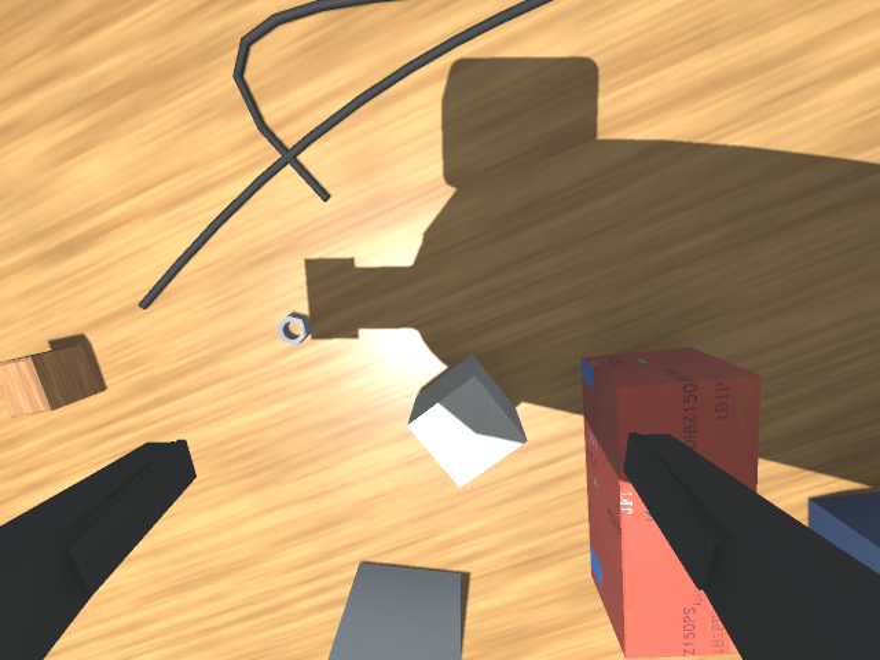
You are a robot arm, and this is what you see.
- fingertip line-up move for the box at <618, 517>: Right 7.7 cm / down 7.0 cm.
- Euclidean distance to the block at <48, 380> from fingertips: 19.2 cm.
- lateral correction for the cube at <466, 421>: Right 1.7 cm.
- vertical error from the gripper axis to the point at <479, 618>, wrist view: Down 17.0 cm.
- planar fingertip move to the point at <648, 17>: Right 9.0 cm / up 11.9 cm.
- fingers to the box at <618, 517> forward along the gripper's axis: 5.4 cm.
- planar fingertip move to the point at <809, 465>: Right 18.5 cm / down 7.3 cm.
